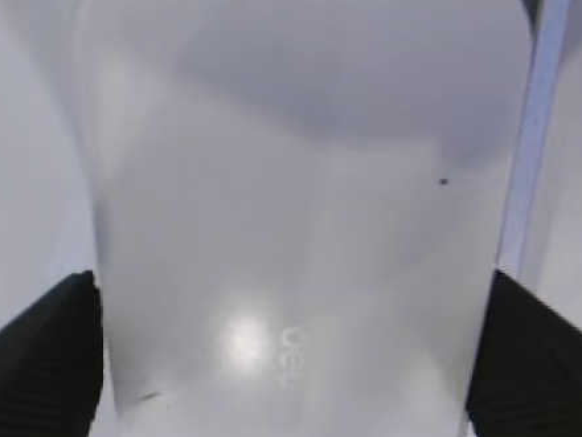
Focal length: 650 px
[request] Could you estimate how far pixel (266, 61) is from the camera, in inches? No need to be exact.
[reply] 4
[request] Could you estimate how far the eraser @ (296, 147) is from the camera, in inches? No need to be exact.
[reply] 4
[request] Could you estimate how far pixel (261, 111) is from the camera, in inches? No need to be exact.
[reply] 4
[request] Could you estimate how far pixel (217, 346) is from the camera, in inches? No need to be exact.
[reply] 4
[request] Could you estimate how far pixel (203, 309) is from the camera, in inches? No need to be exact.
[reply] 4
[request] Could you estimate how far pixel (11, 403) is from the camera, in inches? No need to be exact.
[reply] 3
